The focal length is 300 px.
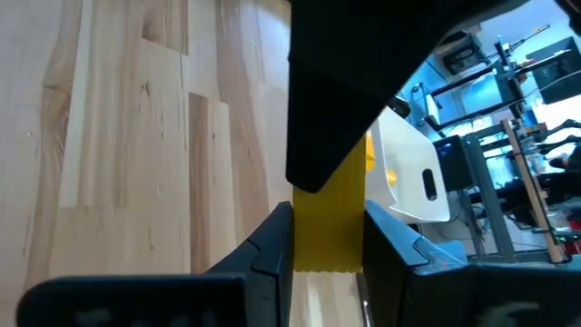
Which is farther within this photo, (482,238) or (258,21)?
(482,238)

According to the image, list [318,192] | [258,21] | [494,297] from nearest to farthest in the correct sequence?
[494,297] < [318,192] < [258,21]

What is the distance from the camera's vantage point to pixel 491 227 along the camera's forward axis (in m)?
2.471

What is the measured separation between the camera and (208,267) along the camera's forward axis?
0.774 ft

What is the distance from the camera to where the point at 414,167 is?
52.1 cm

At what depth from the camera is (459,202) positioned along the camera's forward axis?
9.692 ft

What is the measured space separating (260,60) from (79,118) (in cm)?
21.9

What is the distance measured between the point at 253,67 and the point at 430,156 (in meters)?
0.337

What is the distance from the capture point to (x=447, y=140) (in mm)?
2598

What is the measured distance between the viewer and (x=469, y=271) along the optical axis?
0.043 metres

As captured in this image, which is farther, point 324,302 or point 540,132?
point 540,132

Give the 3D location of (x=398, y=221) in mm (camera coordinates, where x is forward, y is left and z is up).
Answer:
(87, -30, -17)

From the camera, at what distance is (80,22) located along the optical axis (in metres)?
0.225

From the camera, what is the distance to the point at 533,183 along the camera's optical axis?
2.367 metres

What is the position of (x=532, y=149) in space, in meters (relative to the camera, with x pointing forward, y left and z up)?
(2.460, -1.988, 0.134)

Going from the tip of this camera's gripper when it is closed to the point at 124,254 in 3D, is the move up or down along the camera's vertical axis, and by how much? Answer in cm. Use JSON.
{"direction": "down", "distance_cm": 4.1}

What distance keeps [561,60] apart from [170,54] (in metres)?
3.241

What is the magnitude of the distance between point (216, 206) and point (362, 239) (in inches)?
7.53

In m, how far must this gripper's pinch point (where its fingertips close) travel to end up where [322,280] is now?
0.244

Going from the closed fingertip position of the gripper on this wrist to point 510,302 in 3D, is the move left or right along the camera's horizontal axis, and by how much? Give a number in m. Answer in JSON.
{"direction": "right", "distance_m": 0.016}

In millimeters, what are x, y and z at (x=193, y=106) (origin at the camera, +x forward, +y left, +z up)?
(276, 96, 55)

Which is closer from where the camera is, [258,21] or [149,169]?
[149,169]

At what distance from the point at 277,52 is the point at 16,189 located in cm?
31.5

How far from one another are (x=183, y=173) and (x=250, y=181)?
6.8cm

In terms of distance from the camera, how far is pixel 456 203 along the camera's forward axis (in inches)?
117.87

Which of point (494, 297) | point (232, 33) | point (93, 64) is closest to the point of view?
point (494, 297)

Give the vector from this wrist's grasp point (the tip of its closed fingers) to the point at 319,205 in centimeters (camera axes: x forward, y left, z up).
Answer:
(-1.7, 0.3, 0.6)
